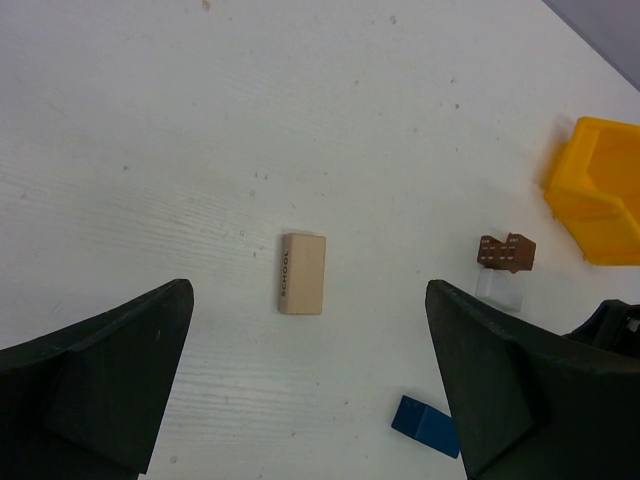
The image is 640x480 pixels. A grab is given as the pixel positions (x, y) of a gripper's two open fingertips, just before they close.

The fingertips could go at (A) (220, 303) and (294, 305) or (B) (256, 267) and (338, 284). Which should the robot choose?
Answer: B

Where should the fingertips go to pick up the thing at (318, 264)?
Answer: [[268, 271], [329, 276]]

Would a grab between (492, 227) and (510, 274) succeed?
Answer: Yes

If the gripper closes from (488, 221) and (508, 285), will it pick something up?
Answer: Yes

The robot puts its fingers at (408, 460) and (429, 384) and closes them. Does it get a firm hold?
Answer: Yes

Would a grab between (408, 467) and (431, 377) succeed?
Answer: Yes

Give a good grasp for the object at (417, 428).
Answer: [[410, 451], [431, 394]]

